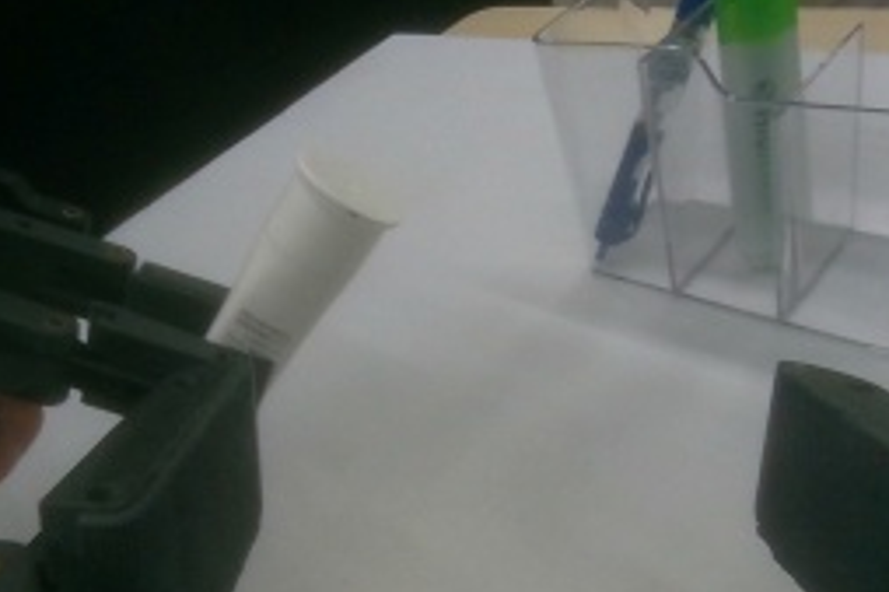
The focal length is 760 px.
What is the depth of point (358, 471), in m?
0.278
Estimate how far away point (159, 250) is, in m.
0.455
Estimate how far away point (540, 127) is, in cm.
42.3
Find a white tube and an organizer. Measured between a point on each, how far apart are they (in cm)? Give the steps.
White tube: at (334, 211), depth ≈ 16.3 cm
Organizer: at (880, 138), depth ≈ 19.5 cm
Difference in the image plane ≈ 13.9 cm
Depth difference = 19.5 - 16.3 = 3.2 cm
Total distance = √(difference in the image plane² + depth difference²) = √(13.9² + 3.2²) = 14.3 cm
